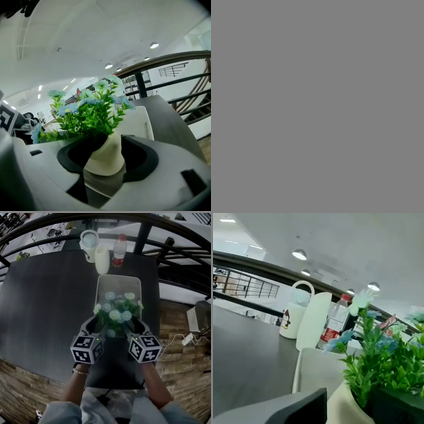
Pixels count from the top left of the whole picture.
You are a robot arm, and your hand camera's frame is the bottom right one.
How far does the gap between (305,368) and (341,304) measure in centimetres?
25.1

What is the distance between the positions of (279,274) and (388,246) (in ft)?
12.310

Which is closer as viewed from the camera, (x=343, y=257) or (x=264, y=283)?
(x=343, y=257)

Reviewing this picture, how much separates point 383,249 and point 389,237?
0.573 metres

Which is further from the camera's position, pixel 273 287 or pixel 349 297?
pixel 273 287

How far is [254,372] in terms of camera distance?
20.2 cm

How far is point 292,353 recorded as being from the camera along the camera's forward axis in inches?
12.68

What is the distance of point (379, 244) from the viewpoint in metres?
2.851

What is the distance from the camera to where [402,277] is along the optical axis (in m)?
3.386

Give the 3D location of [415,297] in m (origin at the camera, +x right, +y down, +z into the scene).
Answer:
(3.205, -0.845, 2.775)

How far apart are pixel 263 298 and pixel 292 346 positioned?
604.8 cm

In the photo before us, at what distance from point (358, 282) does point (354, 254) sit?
6.668 feet

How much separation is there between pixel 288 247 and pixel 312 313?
5.280 m

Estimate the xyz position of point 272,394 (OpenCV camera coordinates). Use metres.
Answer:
(-0.084, 0.121, 0.160)

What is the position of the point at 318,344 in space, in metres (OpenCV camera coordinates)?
(-0.004, 0.097, 0.416)

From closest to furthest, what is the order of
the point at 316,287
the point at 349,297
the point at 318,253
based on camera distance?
the point at 349,297 → the point at 316,287 → the point at 318,253

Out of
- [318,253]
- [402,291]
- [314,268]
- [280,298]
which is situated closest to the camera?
[402,291]

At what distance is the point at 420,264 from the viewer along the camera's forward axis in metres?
2.403

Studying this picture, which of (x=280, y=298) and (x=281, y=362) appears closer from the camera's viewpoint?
(x=281, y=362)

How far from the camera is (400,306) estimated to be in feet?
11.148

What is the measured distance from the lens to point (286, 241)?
409.9 centimetres

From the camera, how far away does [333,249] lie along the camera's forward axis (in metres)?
4.254

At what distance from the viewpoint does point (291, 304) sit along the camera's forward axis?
404mm
